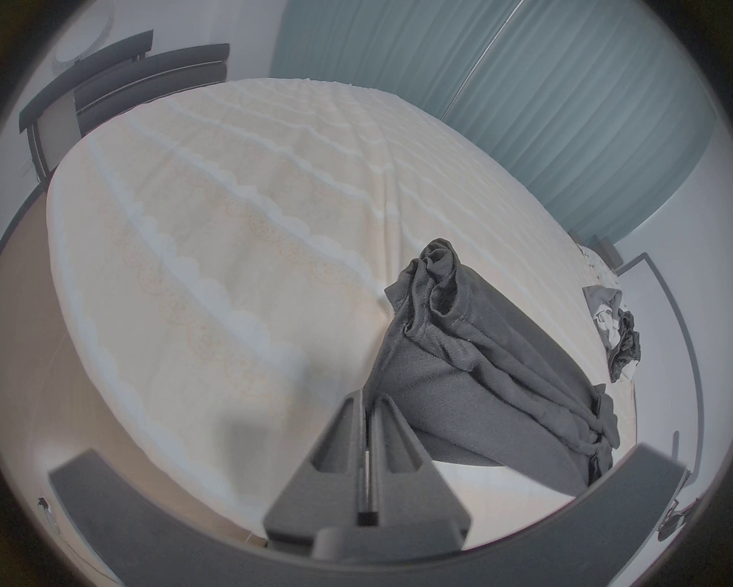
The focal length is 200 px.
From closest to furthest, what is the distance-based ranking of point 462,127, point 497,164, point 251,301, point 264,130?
point 251,301 < point 264,130 < point 497,164 < point 462,127

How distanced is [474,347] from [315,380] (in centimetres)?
10.8

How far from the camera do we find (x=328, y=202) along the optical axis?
161 millimetres

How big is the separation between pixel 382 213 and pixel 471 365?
14.8cm

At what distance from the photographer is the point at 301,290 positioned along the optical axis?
116 mm

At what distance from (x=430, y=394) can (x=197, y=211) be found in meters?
0.20

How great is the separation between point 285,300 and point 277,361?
0.114 ft

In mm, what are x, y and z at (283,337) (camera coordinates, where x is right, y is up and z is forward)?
(-43, -23, 100)

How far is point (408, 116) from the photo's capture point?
1.756ft

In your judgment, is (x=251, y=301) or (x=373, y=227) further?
(x=373, y=227)

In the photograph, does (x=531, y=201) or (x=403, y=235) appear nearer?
(x=403, y=235)

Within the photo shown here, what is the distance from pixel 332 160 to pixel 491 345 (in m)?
0.24

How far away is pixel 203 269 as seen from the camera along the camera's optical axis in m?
0.10

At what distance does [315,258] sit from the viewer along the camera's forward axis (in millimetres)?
130

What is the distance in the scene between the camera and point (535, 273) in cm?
27.7

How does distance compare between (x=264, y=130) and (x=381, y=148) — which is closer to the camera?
(x=264, y=130)

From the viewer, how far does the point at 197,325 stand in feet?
0.28

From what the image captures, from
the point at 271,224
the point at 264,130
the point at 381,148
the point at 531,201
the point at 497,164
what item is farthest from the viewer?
the point at 497,164

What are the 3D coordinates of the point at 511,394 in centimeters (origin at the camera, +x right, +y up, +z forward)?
(11.4, -7.8, 12.2)

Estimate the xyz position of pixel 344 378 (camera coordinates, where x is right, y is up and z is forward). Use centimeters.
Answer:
(-1.1, -4.5, 10.1)

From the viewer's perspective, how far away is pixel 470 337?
12.7 centimetres

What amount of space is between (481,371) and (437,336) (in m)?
0.05

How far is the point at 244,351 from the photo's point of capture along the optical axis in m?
0.09
